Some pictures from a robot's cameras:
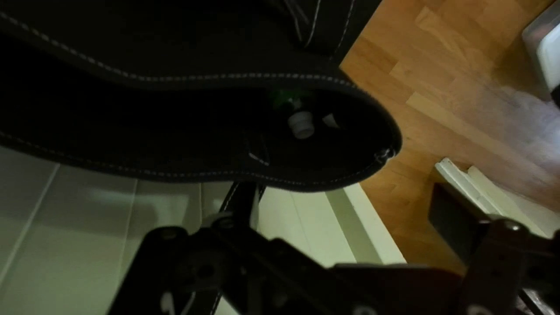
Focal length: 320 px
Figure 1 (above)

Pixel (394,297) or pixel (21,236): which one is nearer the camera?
pixel (394,297)
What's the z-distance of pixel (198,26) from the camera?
0.247 m
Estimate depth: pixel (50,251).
0.285 m
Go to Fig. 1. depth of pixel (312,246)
0.489 m
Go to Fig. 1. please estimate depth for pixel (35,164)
0.345 m
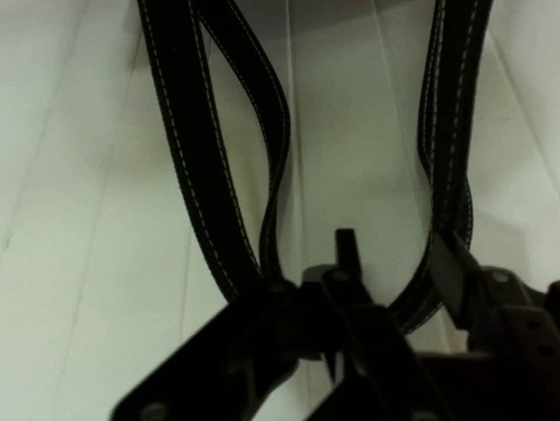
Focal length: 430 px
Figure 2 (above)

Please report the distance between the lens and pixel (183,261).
0.315 m
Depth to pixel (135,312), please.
0.305 m
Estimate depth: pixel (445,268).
0.149 m
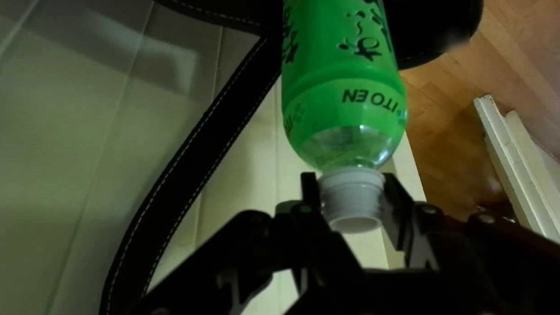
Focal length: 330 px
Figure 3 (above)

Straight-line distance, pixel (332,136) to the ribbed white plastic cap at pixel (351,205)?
0.034 m
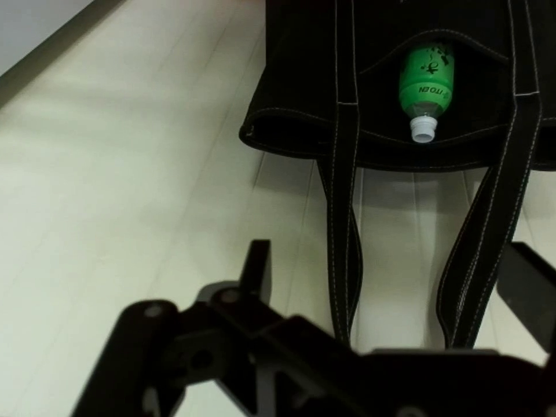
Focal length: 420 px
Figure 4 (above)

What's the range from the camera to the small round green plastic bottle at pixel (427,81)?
0.491 m
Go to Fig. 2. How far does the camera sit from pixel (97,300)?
0.320 m
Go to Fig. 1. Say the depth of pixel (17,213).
0.296 m
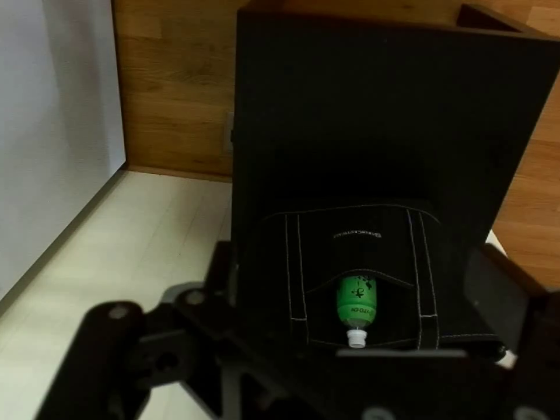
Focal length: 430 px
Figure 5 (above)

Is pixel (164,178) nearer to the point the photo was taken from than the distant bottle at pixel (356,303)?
no
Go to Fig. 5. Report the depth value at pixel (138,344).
0.102 m
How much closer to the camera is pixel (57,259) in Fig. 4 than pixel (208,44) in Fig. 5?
0.625 m
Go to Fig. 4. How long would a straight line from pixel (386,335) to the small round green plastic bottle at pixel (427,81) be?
0.303 m
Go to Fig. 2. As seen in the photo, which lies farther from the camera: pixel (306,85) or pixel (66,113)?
pixel (66,113)
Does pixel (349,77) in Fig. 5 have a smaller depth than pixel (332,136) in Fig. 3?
no
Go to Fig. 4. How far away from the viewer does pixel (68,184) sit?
0.660 m
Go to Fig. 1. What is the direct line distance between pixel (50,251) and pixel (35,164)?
0.113 m
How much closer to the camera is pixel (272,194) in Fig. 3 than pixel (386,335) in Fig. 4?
0.143 m
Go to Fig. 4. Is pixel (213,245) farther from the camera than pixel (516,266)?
yes
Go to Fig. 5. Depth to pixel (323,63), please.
0.733 m
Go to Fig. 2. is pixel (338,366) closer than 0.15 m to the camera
yes
